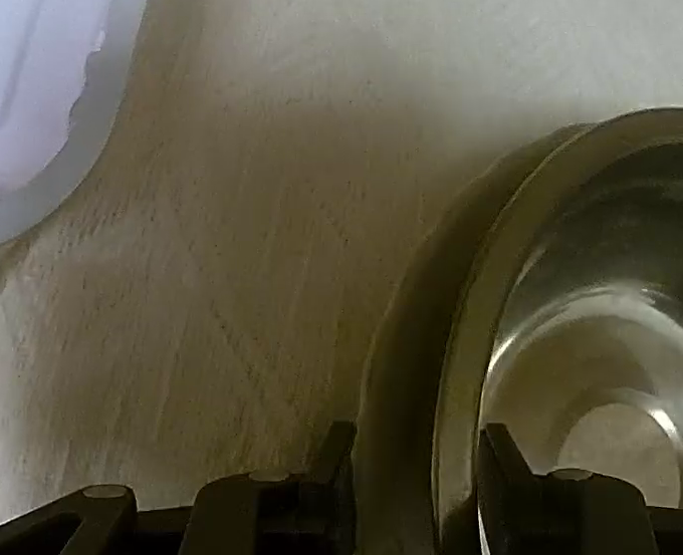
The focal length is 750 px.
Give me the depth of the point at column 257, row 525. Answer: 3.5in.
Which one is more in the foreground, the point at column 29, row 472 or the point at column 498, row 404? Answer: The point at column 29, row 472.
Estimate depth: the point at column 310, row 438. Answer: 6.9in.
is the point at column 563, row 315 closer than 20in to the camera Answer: Yes.
